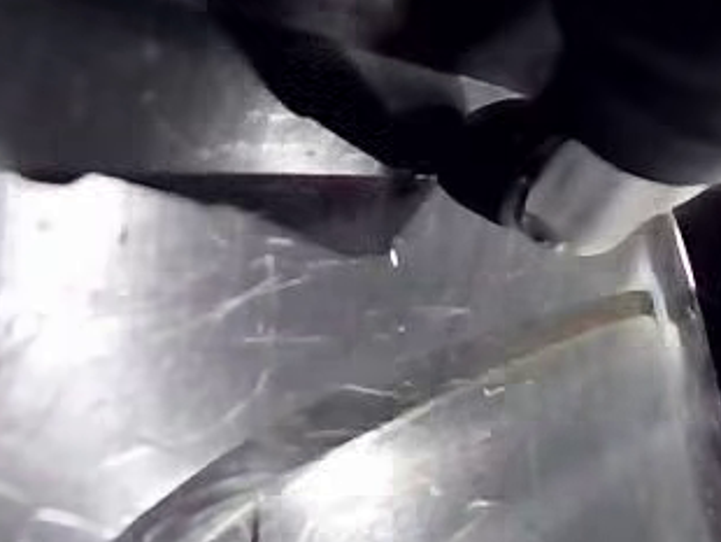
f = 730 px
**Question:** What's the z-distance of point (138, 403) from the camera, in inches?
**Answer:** 3.6 inches

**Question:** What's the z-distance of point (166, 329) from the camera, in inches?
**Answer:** 3.6 inches

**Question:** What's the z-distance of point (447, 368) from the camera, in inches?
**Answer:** 5.1 inches

